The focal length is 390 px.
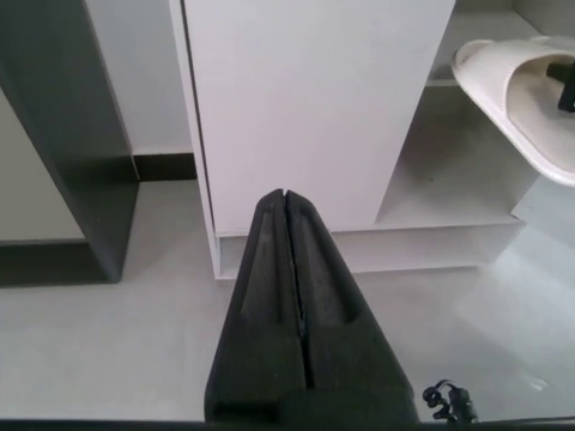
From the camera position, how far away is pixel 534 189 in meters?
0.579

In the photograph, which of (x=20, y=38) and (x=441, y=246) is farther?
(x=441, y=246)

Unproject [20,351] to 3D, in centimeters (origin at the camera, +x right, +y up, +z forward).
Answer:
(-41.6, -21.2, 57.1)

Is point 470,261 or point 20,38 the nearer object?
point 20,38

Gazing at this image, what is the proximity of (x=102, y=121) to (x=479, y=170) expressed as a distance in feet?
2.052

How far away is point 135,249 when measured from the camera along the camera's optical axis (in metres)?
0.706

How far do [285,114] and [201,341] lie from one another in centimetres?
37.9

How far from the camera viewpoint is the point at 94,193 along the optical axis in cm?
56.6

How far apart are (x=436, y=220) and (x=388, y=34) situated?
32.6 centimetres

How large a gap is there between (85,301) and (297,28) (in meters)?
0.541

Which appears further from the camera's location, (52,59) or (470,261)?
(470,261)

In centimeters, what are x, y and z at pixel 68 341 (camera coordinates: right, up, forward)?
(-34.6, -20.0, 58.8)

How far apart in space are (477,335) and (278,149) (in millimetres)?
458

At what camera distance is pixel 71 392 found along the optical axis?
21.32 inches

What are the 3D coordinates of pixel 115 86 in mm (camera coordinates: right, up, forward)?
(-302, 226, 665)

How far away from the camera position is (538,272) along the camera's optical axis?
736mm

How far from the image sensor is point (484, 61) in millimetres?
430

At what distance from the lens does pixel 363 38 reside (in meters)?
0.378

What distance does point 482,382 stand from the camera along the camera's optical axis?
61.2 cm

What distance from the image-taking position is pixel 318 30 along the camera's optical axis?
0.366m

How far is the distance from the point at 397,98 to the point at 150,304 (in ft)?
1.599
